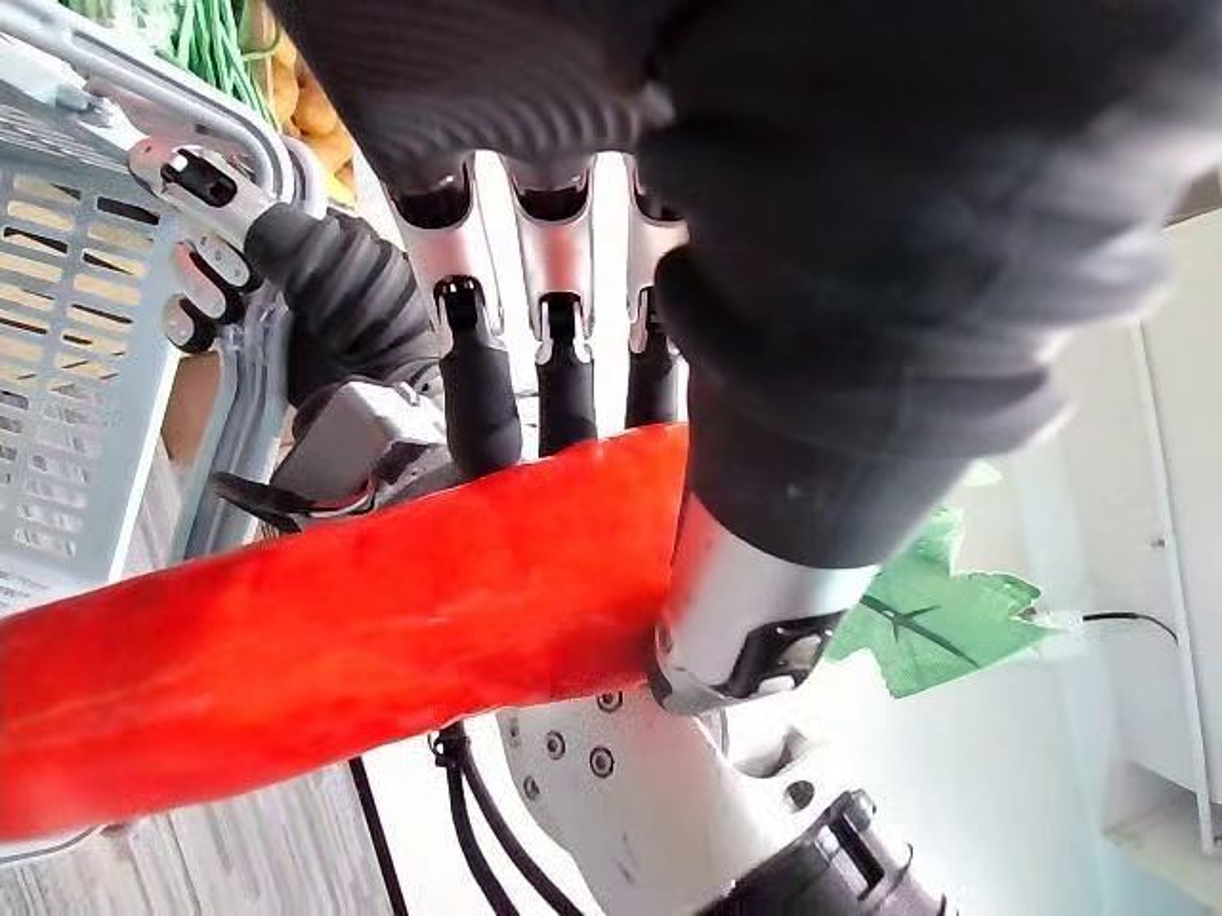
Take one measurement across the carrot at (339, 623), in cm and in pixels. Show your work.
True size ~ 4.1 cm
Edge pixels: (311, 527), (375, 744)
Apparent size = sqrt((375 - 311)**2 + (744 - 527)**2) = 226 px
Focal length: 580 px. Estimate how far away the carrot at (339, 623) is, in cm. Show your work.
Depth = focal length * true size / apparent size = 580 * 4.1 / 226 = 10.5 cm
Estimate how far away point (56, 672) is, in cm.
10.0
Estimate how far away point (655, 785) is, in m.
0.110
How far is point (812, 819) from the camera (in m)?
0.106
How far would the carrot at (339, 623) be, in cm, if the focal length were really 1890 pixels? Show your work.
Depth = focal length * true size / apparent size = 1890 * 4.1 / 226 = 34.3 cm
